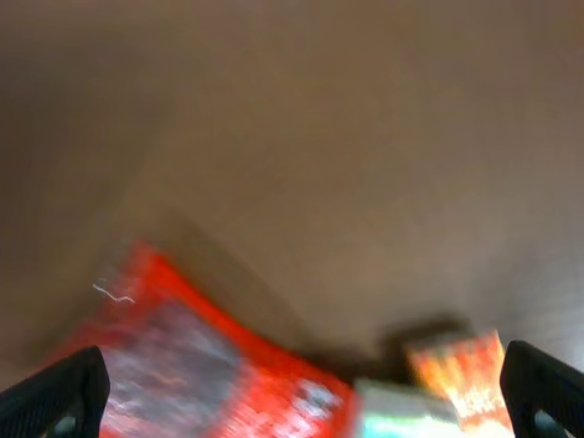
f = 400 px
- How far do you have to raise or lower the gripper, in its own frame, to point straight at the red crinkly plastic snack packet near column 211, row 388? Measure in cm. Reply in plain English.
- In the end effector's frame, the vertical correction needed to align with the red crinkly plastic snack packet near column 211, row 388 is 13.2 cm down.
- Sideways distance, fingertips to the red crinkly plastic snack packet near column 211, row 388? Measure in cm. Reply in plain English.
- The lateral shift required before the jaws line up with the red crinkly plastic snack packet near column 211, row 388 is 6.0 cm to the left.
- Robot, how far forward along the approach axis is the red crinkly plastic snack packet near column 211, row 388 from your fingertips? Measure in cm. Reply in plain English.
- Along where the gripper points, the separation between its tips and the red crinkly plastic snack packet near column 211, row 388 is 11.0 cm.
